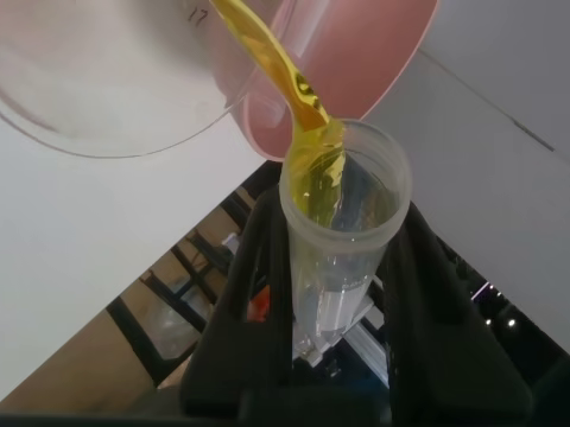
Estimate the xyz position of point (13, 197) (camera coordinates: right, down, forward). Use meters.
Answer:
(-0.151, -0.009, 0.219)

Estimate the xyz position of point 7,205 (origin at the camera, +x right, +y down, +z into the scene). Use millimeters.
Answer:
(-154, -4, 220)

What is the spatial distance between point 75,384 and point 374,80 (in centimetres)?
212.7

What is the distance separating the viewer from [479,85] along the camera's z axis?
0.363 meters

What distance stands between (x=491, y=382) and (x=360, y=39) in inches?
9.98

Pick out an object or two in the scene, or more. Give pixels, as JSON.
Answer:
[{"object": "tube", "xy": [343, 225]}]

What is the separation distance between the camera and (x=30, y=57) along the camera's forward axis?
17.3 cm

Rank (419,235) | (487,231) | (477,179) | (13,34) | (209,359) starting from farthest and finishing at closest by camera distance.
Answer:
(487,231) → (477,179) → (13,34) → (419,235) → (209,359)

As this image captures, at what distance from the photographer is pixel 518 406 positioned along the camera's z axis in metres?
0.060

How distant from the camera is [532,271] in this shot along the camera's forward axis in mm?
463

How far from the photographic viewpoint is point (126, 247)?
0.329 m

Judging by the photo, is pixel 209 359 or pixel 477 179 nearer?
pixel 209 359

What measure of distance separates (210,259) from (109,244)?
0.702 m

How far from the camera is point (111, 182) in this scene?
0.261 meters

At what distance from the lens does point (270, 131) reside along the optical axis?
234mm

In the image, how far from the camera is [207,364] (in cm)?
7.1

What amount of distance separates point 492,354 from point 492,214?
46.3 centimetres

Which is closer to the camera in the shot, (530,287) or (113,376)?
(530,287)
